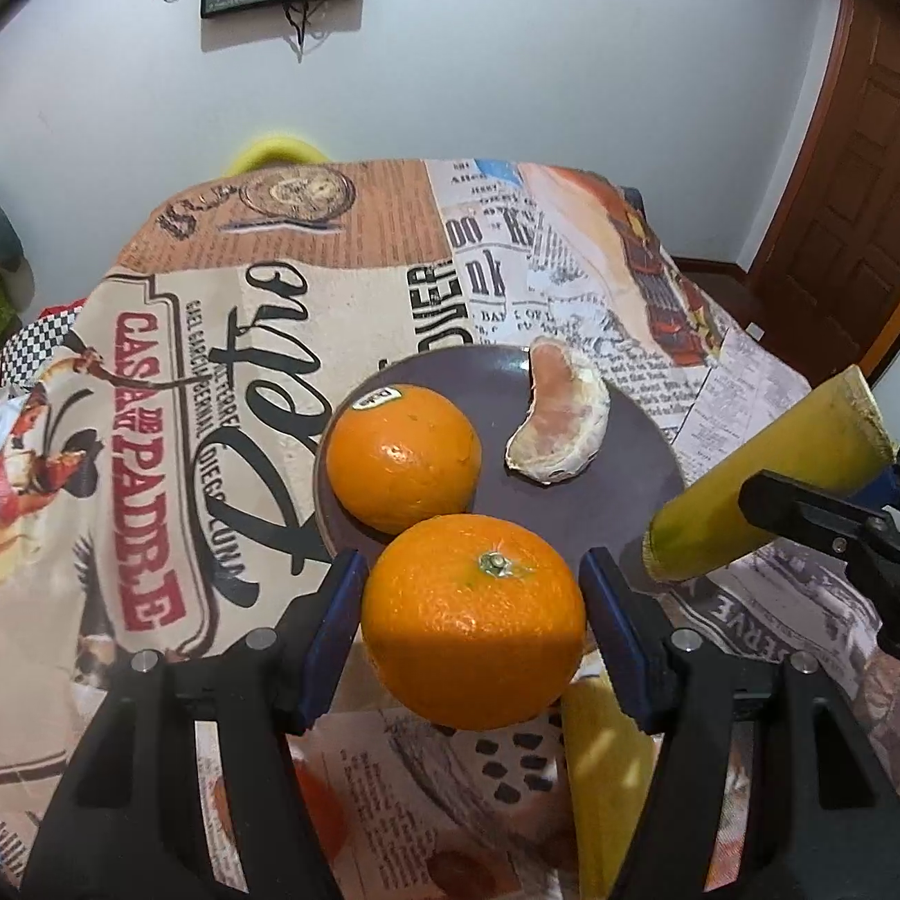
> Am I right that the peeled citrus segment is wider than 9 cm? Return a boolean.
false
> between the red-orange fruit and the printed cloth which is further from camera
the printed cloth
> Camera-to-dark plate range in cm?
22.5 cm
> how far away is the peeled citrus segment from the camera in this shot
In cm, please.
22.9 cm
